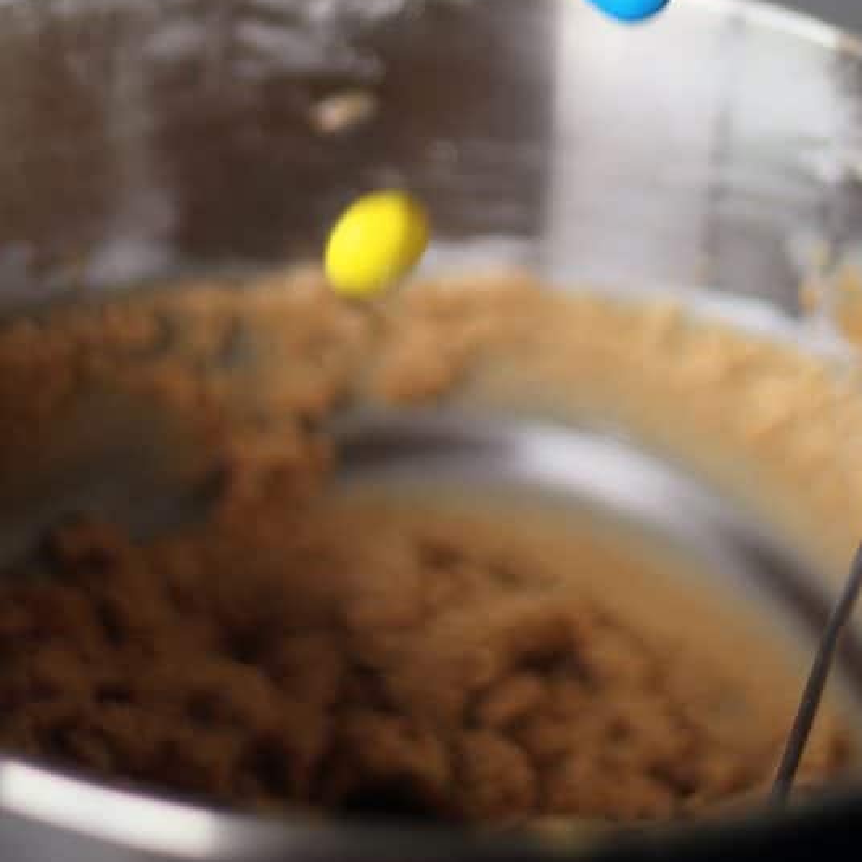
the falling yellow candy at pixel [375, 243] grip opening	1 cm
